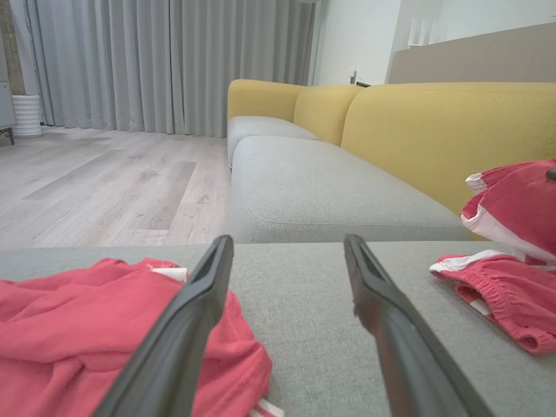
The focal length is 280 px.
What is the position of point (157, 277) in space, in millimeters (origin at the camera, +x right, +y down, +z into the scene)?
(-82, 47, 195)

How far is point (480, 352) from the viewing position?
0.226 m

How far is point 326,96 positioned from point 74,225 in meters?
1.550

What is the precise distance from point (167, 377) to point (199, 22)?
367.0 cm

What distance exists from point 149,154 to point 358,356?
7.981ft

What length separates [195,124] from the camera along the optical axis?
3394 mm

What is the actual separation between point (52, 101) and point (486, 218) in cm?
397.1

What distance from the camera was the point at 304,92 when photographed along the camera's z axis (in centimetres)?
240.3

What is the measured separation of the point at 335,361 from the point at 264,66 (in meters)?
3.549

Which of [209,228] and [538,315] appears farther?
[209,228]

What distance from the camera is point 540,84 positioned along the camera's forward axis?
0.642 m

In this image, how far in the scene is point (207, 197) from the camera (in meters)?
1.553

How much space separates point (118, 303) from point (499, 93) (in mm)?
929

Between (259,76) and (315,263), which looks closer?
(315,263)

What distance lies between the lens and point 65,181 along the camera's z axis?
158.4 centimetres

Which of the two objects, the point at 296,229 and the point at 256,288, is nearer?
the point at 256,288

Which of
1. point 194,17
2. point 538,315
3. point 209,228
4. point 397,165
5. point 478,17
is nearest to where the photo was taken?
point 538,315

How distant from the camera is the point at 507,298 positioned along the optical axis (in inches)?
9.25

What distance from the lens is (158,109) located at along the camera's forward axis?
3.266 meters

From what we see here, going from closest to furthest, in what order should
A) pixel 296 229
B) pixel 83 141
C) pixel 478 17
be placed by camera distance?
1. pixel 296 229
2. pixel 478 17
3. pixel 83 141

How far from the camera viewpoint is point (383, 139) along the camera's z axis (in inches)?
46.57

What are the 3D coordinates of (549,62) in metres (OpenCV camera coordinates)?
(0.843, -0.457, 0.828)

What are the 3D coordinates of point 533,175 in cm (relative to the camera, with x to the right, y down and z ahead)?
(25.3, -3.3, 26.7)
